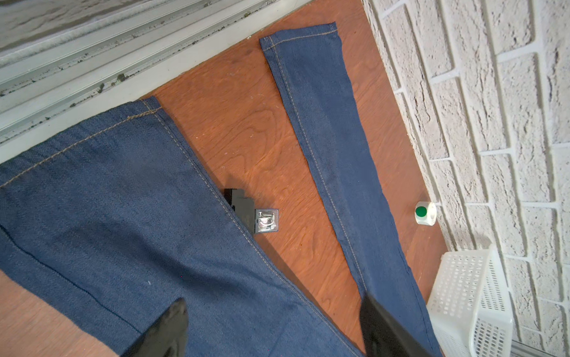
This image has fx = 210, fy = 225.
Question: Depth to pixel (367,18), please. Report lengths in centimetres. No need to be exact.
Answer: 44

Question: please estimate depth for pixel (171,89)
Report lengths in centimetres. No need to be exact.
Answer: 22

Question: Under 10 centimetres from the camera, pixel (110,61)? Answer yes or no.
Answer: No

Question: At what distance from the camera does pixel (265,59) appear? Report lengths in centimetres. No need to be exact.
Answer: 29

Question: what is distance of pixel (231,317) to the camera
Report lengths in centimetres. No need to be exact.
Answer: 24

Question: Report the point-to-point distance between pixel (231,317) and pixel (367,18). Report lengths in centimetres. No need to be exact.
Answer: 54

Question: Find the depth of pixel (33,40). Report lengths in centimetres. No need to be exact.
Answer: 18

